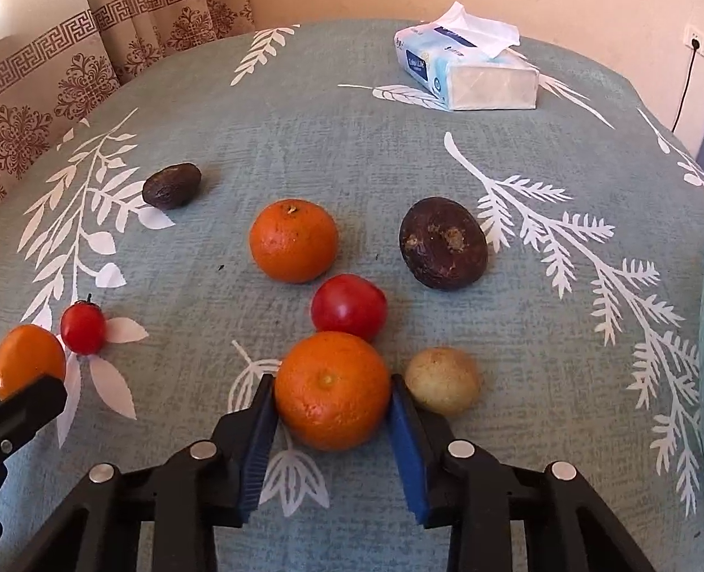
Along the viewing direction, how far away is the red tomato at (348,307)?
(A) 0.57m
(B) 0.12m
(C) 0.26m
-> B
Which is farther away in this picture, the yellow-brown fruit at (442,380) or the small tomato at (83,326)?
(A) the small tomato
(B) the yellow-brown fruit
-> A
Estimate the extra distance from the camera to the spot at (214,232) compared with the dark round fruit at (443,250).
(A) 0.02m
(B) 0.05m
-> B
